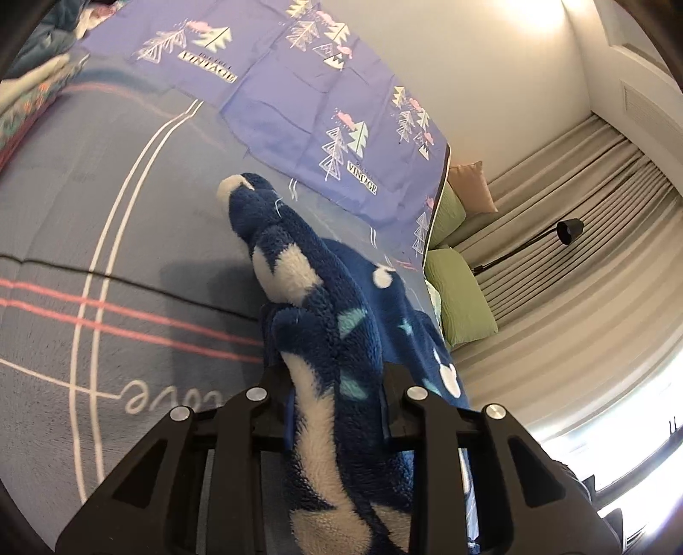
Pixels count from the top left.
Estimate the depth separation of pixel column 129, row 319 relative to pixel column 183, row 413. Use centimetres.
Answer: 5.0
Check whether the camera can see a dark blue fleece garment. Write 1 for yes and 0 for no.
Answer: 1
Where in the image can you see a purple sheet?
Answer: column 299, row 86
